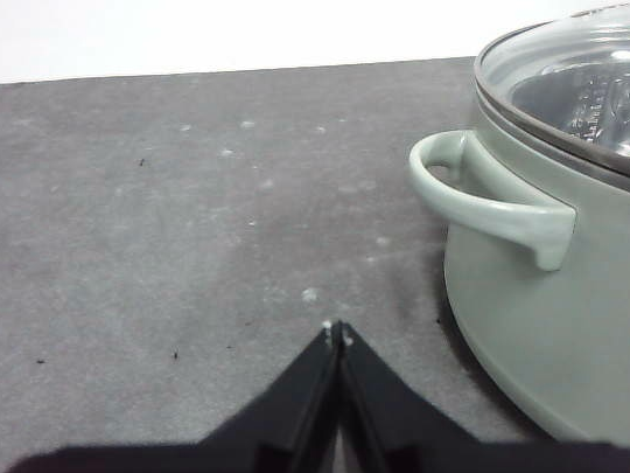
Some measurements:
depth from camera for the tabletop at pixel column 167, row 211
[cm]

42.3 cm

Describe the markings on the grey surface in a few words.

Pale blotches and small dark specks

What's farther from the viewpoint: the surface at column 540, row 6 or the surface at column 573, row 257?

the surface at column 540, row 6

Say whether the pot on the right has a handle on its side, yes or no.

Yes, it does.

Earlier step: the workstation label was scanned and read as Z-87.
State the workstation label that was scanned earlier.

Z-87

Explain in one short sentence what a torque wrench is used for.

A torque wrench tightens bolts or nuts to a set amount of torque.

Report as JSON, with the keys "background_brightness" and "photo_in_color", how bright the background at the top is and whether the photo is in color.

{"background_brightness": "very bright", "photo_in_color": true}

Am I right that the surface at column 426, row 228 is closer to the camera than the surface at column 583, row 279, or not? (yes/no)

no

